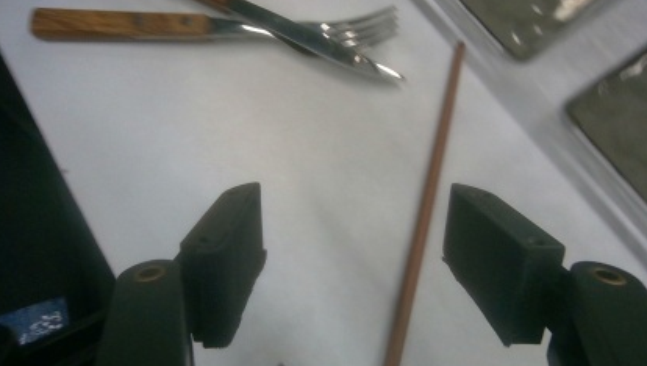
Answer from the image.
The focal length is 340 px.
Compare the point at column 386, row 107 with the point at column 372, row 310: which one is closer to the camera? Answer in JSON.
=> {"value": "point at column 372, row 310"}
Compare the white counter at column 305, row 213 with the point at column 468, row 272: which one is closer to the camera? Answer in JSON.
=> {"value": "point at column 468, row 272"}
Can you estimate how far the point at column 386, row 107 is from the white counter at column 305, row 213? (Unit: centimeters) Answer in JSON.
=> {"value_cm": 7.4}
